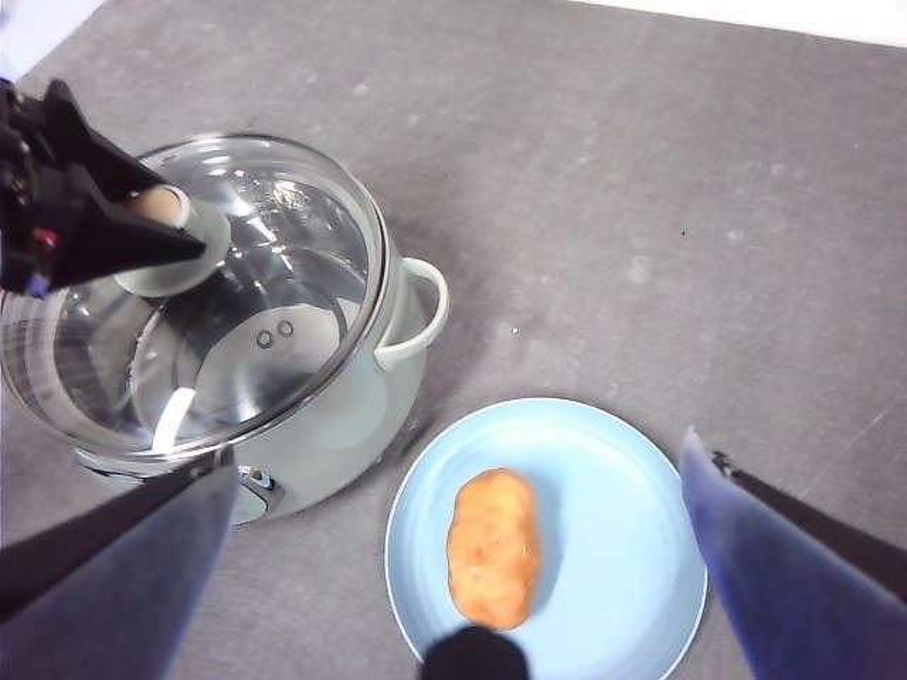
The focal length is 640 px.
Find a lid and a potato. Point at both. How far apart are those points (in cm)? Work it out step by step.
Lid: pixel (133, 374), depth ≈ 45.7 cm
Potato: pixel (492, 537), depth ≈ 37.5 cm
Gap in the image plane ≈ 26.8 cm
Depth gap = 45.7 - 37.5 = 8.2 cm
Distance = √(gap in the image plane² + depth gap²) = √(26.8² + 8.2²) = 28.0 cm
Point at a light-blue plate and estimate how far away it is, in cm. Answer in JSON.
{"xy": [618, 602], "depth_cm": 9.8}
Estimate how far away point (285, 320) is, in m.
0.507
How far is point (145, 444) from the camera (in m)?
0.361
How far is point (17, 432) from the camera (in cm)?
51.7
